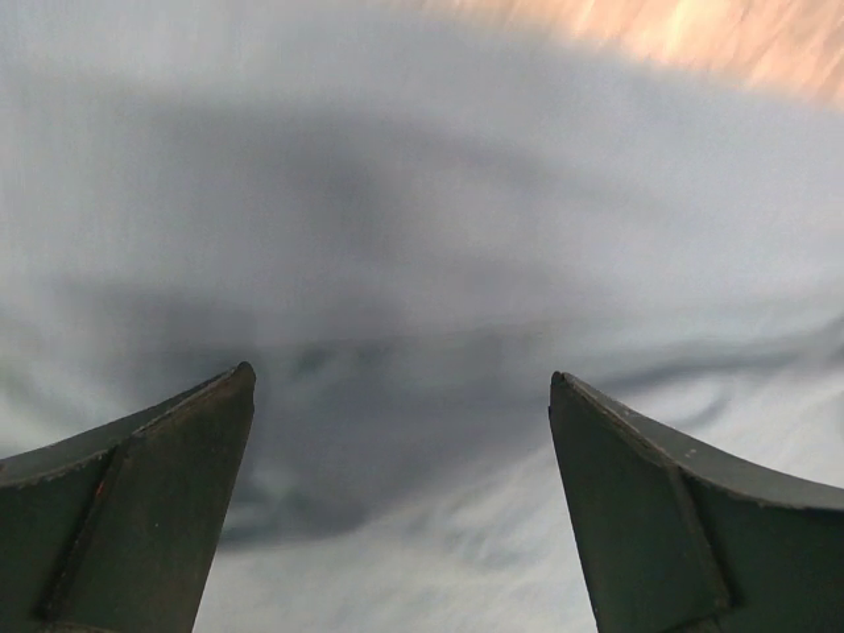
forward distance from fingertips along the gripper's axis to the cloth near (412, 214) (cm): 5.5
